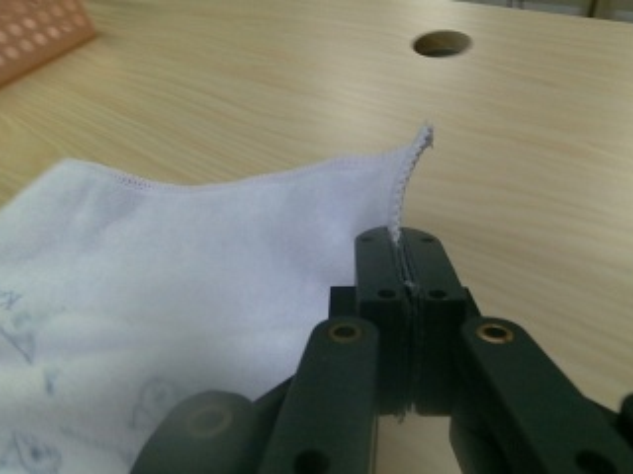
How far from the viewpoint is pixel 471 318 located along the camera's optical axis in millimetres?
73

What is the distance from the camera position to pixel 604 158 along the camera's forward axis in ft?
0.758

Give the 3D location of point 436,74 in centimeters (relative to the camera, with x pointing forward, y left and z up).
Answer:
(32.1, -9.2, 12.5)

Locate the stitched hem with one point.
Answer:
(402,186)

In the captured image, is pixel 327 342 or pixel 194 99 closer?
pixel 327 342

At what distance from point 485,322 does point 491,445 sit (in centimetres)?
1.9

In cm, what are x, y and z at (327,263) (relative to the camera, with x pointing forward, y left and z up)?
(17.8, -0.5, -1.1)

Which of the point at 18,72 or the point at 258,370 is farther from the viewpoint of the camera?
the point at 18,72

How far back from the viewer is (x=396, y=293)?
8.0 centimetres

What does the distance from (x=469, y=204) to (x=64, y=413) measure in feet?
0.680

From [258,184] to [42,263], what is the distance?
0.119 metres

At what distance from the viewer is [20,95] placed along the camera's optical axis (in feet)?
1.387

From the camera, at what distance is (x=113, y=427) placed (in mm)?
165

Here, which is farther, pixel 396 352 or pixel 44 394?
pixel 44 394

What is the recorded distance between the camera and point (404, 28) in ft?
1.245

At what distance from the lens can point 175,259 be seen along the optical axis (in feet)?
0.694

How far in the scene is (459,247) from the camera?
0.693ft
